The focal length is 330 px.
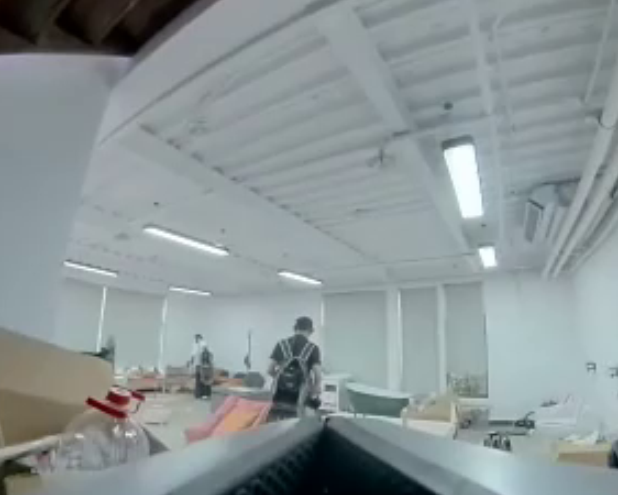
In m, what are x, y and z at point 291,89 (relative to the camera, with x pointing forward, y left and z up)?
(1.878, 0.110, 0.948)

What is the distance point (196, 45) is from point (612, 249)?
400.1cm

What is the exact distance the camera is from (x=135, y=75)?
1422 millimetres

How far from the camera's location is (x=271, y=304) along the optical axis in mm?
5319

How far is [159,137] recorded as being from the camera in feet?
7.645

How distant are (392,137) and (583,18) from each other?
1221 millimetres

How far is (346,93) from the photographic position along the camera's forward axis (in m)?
1.894

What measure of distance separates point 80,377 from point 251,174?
216.0cm

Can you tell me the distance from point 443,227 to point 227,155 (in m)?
2.685

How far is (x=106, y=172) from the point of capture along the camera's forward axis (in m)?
2.795

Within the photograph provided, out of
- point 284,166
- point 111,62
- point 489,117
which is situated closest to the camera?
point 111,62

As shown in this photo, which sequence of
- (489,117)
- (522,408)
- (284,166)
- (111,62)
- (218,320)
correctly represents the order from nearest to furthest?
(111,62) → (489,117) → (284,166) → (522,408) → (218,320)

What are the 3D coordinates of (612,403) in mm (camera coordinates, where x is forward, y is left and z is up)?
(2553, -3226, -1665)

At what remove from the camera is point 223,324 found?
5415 millimetres

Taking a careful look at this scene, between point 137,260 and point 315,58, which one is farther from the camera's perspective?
point 137,260

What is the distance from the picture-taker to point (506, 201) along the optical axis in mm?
2979

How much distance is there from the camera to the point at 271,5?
3.624 ft

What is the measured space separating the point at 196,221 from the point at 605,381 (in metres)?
5.183

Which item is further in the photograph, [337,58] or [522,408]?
[522,408]

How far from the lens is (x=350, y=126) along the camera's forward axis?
2212mm

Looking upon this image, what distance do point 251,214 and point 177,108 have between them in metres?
1.700

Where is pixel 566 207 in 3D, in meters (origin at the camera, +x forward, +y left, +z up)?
(2.554, -2.349, 0.376)
